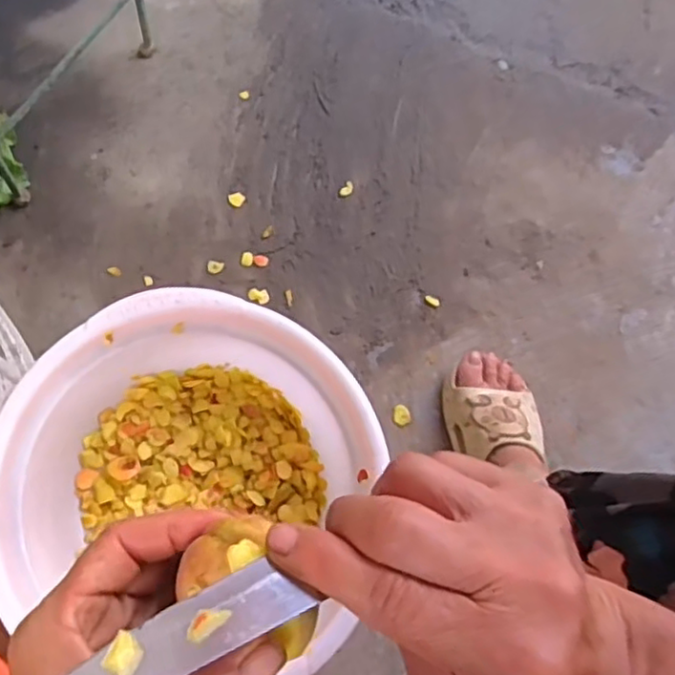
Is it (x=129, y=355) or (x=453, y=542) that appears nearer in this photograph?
(x=453, y=542)

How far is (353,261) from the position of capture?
0.835m

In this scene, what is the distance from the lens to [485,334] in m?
0.830

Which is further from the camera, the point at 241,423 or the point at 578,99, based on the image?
the point at 578,99

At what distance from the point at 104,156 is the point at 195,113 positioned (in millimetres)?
139

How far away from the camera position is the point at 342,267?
82.9 centimetres

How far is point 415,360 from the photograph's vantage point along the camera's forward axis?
2.651ft

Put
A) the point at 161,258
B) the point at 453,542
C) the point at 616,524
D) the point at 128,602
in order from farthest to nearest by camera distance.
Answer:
the point at 161,258 > the point at 616,524 > the point at 128,602 > the point at 453,542

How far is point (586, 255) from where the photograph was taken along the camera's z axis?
0.896m

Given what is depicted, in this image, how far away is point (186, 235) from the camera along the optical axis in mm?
810

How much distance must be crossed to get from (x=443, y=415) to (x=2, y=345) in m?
0.494

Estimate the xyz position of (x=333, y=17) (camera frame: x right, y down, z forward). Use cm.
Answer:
(-0.7, -46.9, 94.7)

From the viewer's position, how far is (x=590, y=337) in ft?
2.796

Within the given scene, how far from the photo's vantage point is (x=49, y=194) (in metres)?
0.796

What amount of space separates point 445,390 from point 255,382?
0.220 m

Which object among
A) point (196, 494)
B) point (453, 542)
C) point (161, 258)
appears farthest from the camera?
point (161, 258)

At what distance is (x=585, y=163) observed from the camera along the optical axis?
942 mm

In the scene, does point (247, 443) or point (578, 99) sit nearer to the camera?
point (247, 443)

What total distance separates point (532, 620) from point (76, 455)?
23.53 inches

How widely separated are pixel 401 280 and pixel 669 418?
0.355 m

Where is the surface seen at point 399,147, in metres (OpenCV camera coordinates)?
(0.083, -0.260, 0.897)

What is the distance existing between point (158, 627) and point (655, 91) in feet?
3.421

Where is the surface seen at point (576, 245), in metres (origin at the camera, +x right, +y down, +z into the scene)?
(0.311, -0.122, 0.896)
